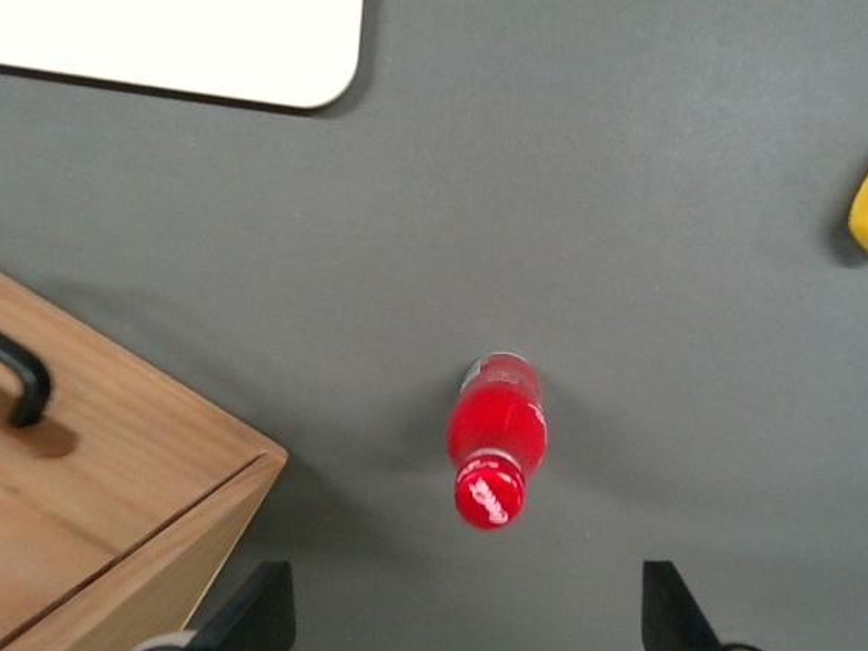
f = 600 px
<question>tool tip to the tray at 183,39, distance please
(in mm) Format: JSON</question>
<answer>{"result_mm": 384}</answer>
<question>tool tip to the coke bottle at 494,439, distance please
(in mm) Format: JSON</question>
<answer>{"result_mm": 115}</answer>
